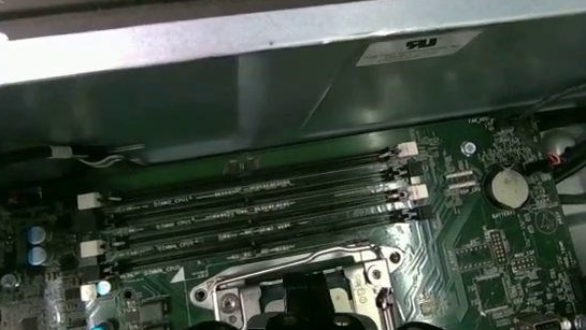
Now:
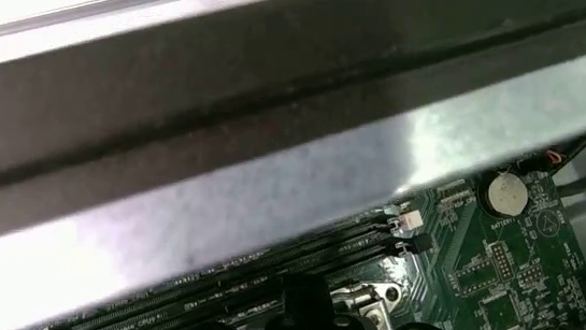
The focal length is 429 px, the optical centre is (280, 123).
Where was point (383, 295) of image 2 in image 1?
[387, 256]
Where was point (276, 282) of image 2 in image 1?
[296, 228]
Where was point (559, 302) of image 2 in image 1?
[549, 292]
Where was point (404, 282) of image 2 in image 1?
[407, 249]
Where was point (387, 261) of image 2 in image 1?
[394, 229]
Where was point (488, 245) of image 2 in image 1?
[487, 231]
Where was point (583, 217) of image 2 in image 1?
[583, 226]
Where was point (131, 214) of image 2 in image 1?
[248, 17]
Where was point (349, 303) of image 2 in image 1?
[357, 258]
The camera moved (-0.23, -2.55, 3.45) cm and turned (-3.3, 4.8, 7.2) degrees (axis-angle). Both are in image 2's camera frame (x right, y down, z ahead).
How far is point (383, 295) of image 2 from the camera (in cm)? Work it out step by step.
Match in image 1: (387, 256)
Lens distortion: small
Corrected for the turn = (387, 256) rotated by (3.3, -4.8, -7.2) degrees = (362, 216)
Disparity in y = 216 − 295 = -79 px
Pixels from centre = 216 − 123 = 93 px
Depth = (focal length × move down − pixels from centre × move ahead) ÷ disparity = (429 × (-2.55) − 93 × 3.45) ÷ (-79) = (-1093.95 − 320.85) ÷ (-79) = -1414.8 ÷ (-79) = 17.9 cm
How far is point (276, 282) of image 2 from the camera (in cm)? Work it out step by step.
Match in image 1: (296, 228)
Lens distortion: small
Corrected for the turn = (296, 228) rotated by (3.3, -4.8, -7.2) degrees = (271, 202)
Disparity in y = 202 − 282 = -80 px
Pixels from centre = 202 − 123 = 79 px
Depth = (focal length × move down − pixels from centre × move ahead) ÷ disparity = (429 × (-2.55) − 79 × 3.45) ÷ (-80) = (-1093.95 − 272.55) ÷ (-80) = -1366.5 ÷ (-80) = 17.1 cm
